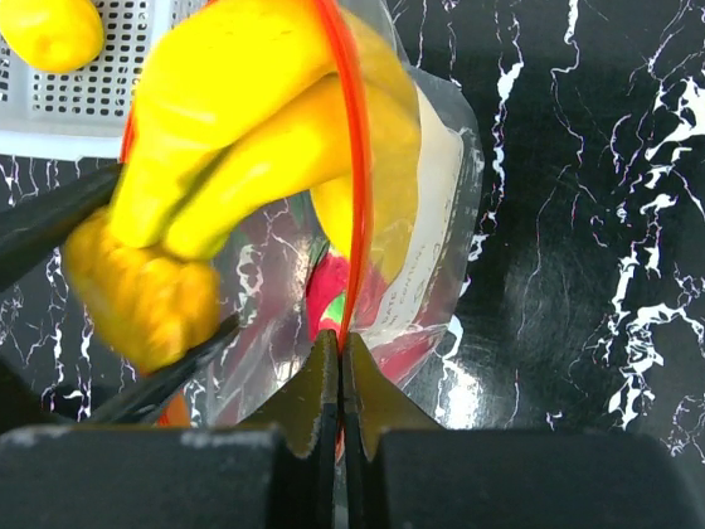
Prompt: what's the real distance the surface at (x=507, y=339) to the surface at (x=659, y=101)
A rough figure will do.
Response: Approximately 19 centimetres.

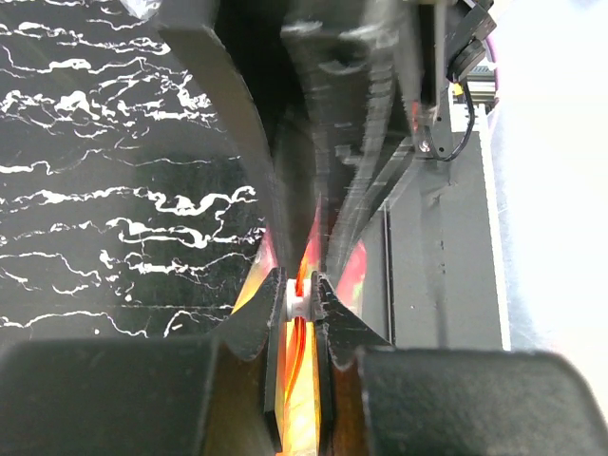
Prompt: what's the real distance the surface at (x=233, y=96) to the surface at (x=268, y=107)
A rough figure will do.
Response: Approximately 1 centimetre.

